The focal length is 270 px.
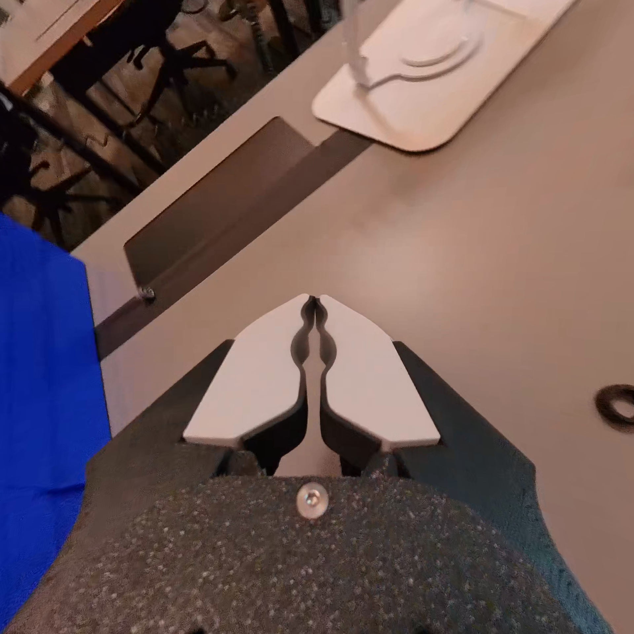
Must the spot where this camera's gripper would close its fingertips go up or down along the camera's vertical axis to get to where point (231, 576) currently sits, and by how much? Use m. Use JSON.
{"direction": "down", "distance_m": 0.049}

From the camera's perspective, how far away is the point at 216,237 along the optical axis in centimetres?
29.0

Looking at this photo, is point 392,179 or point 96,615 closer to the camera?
point 96,615

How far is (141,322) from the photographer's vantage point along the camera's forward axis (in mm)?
286

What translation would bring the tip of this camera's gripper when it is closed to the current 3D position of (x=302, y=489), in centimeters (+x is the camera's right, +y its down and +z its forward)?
(-0.2, 4.2, -9.3)

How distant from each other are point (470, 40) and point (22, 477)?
0.501 meters

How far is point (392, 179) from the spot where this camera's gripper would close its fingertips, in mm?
166

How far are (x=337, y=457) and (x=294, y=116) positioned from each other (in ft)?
1.171

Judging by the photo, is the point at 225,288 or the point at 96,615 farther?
the point at 225,288

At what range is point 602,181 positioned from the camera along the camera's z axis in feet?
0.603

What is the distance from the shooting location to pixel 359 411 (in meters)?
0.070

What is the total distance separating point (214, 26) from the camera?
2.010 metres

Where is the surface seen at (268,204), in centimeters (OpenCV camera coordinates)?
(-5.1, -11.9, 28.1)

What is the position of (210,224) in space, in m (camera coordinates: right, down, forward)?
(-0.120, -0.105, 0.301)

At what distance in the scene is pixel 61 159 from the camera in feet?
7.177

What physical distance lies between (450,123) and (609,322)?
19.8 cm

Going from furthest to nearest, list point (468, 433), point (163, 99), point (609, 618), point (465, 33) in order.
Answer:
point (163, 99), point (465, 33), point (609, 618), point (468, 433)

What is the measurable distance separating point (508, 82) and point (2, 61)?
1.741 m

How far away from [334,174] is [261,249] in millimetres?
104

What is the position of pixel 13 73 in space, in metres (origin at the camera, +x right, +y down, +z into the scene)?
(-1.041, -0.836, 0.913)

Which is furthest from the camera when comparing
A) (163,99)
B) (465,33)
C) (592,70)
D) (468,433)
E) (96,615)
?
(163,99)

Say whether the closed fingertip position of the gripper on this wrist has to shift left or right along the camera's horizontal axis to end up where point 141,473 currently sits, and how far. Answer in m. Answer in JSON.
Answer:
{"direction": "left", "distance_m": 0.036}

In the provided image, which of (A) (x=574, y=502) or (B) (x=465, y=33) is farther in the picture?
(B) (x=465, y=33)

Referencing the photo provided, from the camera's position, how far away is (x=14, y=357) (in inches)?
8.25

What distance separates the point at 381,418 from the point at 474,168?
0.238 m

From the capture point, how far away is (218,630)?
0.036 meters

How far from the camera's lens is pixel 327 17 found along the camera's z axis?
1595 millimetres
